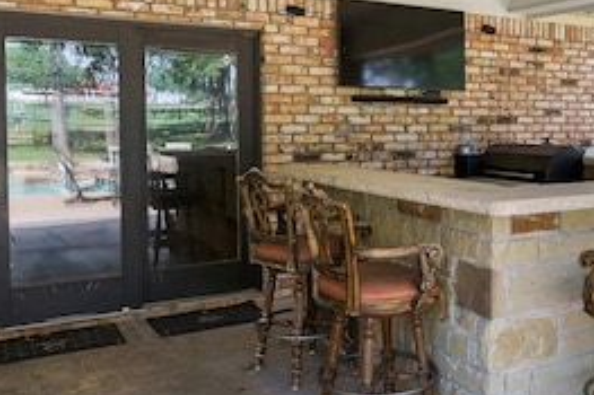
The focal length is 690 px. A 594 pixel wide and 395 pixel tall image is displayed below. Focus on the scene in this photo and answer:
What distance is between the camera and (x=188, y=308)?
5.40 m

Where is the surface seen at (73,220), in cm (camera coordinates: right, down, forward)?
(-143, 13, 515)

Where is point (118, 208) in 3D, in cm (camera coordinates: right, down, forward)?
(-117, 6, 525)

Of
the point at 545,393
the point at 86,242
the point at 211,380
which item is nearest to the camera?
the point at 545,393

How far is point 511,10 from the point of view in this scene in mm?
6219

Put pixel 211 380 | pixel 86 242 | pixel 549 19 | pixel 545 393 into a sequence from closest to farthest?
pixel 545 393 → pixel 211 380 → pixel 86 242 → pixel 549 19

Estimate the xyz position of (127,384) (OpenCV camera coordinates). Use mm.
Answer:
(-837, 972, 4031)

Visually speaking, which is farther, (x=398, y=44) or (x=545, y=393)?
(x=398, y=44)

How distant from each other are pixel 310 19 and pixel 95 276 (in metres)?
2.42

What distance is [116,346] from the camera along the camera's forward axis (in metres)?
4.69

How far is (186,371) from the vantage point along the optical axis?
4159mm

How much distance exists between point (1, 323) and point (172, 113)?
1.71m

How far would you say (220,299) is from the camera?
5.53m

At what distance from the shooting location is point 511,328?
288cm

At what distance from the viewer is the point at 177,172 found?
17.6ft

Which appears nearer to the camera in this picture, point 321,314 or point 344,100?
point 321,314

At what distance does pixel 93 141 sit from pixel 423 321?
282 cm

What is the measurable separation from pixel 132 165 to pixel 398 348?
2466 mm

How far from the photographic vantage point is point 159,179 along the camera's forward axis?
5.33 meters

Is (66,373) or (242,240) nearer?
(66,373)

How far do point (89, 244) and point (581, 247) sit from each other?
3453 mm

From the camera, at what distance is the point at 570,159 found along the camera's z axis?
5.09m

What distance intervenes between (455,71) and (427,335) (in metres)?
3.25
